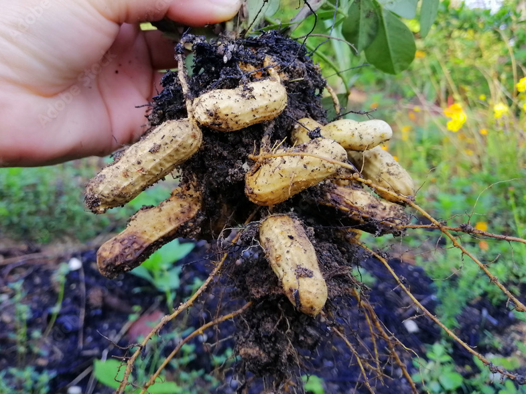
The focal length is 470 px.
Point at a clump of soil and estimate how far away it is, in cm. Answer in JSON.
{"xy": [231, 206], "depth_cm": 18.4}
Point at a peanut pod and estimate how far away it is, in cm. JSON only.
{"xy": [143, 164], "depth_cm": 15.4}
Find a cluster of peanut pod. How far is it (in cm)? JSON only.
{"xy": [262, 171], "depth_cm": 15.7}
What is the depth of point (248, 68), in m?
0.174
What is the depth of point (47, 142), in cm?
22.3
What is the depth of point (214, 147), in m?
0.168
